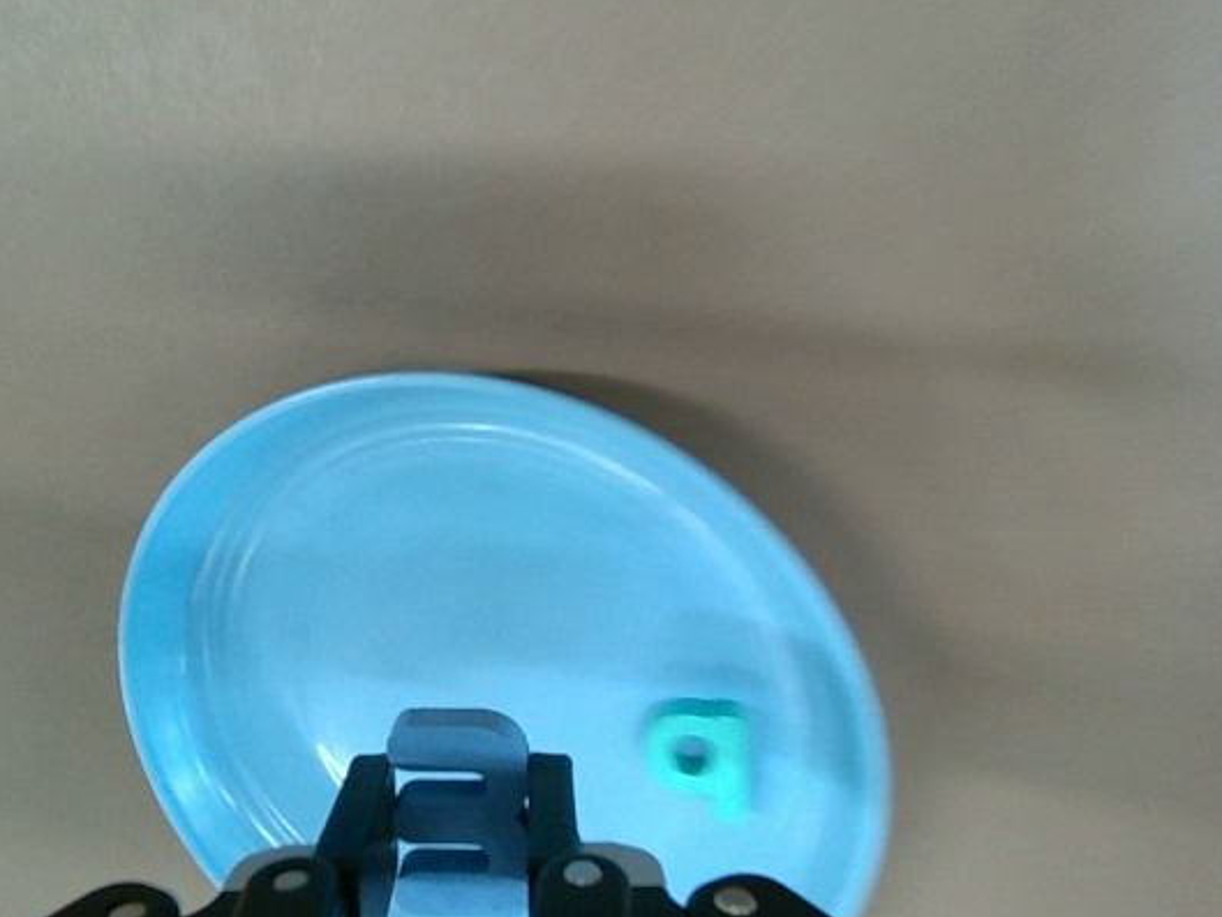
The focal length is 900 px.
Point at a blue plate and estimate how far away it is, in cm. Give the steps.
Position in the image: (396, 543)
Edge pixels: (121, 614), (861, 660)
Span in pixels = sqrt((861 - 121)^2 + (660 - 614)^2) = 741 px
Real span ≈ 18.3 cm
Distance = focal length * real span / span in pixels = 900 * 18.3 / 741 = 22.2 cm
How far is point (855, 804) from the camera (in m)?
0.199
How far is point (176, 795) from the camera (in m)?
0.256
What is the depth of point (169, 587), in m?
0.237
